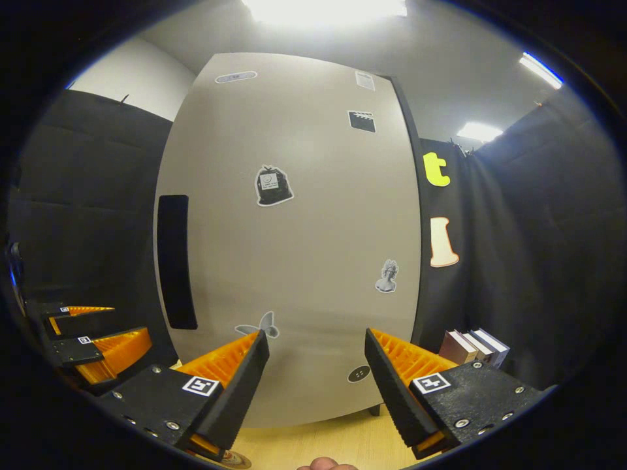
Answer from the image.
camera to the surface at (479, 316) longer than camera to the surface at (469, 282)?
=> no
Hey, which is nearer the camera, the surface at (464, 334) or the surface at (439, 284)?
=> the surface at (464, 334)
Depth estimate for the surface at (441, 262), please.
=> 871 mm
